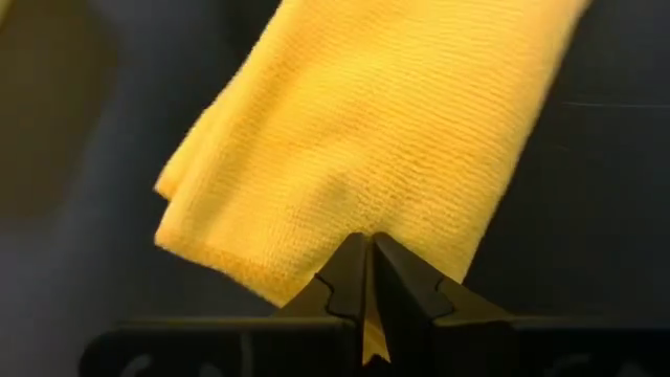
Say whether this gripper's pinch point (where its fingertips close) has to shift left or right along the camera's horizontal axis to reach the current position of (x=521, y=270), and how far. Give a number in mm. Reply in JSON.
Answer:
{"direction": "right", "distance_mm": 49}

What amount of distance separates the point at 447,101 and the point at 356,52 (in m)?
0.036

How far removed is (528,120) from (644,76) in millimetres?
56

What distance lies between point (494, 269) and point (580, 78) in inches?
3.21

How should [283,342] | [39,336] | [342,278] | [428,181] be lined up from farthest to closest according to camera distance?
[39,336] > [428,181] > [342,278] > [283,342]

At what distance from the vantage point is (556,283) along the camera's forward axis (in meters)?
0.105

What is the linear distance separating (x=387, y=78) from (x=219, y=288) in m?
0.096

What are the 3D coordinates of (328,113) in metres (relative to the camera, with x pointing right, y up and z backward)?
(-0.003, 0.026, -0.114)

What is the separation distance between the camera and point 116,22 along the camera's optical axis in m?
0.185

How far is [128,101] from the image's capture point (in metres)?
0.163

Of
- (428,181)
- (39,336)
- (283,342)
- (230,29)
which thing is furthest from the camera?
(230,29)

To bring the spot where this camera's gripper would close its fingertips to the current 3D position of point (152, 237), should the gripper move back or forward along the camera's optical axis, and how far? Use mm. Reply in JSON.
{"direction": "forward", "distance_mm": 26}

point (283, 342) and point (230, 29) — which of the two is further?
point (230, 29)

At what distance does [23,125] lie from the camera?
170 mm

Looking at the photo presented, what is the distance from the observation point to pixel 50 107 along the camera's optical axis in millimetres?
171

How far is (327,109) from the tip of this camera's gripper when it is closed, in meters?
0.049

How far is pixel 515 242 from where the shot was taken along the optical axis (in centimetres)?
11.1

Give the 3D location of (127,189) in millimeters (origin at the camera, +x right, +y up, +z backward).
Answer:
(-91, 1, -146)

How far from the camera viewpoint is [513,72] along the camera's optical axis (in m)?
0.108

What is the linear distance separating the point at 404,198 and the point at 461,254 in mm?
25

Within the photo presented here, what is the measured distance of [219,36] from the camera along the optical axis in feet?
0.550

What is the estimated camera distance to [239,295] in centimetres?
12.2

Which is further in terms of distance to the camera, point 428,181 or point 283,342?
point 428,181

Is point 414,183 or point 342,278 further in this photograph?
point 414,183

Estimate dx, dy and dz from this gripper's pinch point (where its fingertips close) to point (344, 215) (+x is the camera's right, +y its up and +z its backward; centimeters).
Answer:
(-0.8, 1.1, -0.2)

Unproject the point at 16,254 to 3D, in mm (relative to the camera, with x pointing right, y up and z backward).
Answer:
(-138, -27, -144)

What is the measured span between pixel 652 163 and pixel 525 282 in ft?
0.196
